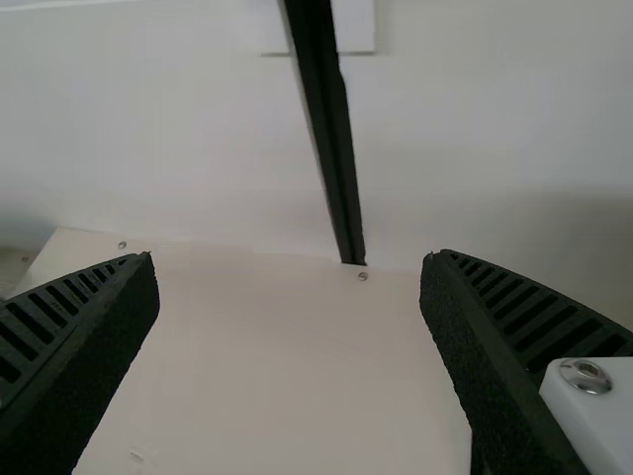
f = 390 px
- Find the distance between the point at (399,131) and the point at (517,40).
(A) 5 inches (B) 3 inches
- (A) 5 inches
- camera to the point at (602,225) distance pls
(A) 4 inches (B) 16 inches (C) 10 inches (D) 6 inches
- (B) 16 inches
- What is the depth value of the point at (403,343)?
(A) 14 inches (B) 46 inches (C) 20 inches (D) 31 inches
- (C) 20 inches
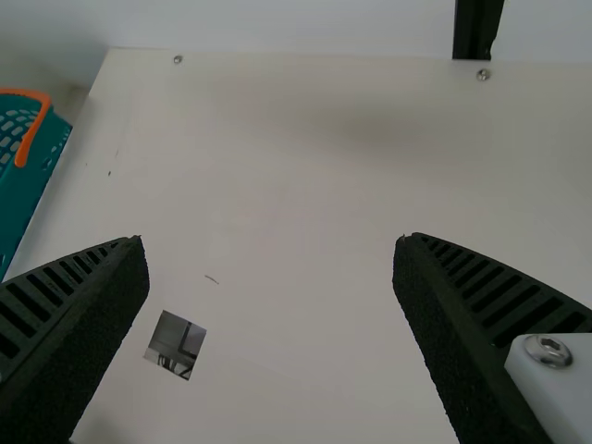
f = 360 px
- Find the distance between the point at (575,136) and the point at (230,49).
(A) 17 inches (B) 8 inches
- (A) 17 inches
- camera to the point at (397,326) distance pls
(A) 14 inches (B) 4 inches (C) 8 inches
- (A) 14 inches
- What is the depth value of the point at (270,158)?
(A) 18 inches (B) 66 inches (C) 9 inches (D) 35 inches
- (A) 18 inches
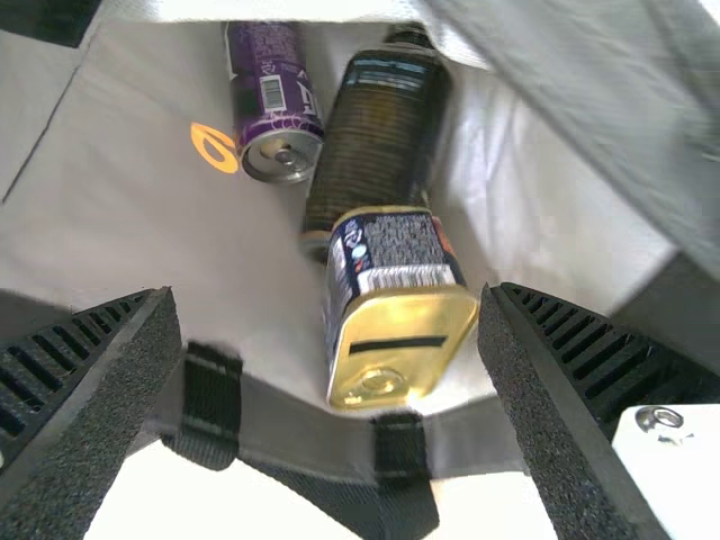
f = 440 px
- Find the distance between the point at (113,344) and the point at (167,474).
(A) 4 inches (B) 8 inches
- (B) 8 inches
- camera to the point at (478,510) distance pls
(A) 9 inches (B) 3 inches (C) 5 inches
- (A) 9 inches
- What is the depth value of the point at (334,470)?
(A) 14 inches (B) 8 inches (C) 4 inches (D) 26 inches
- (B) 8 inches
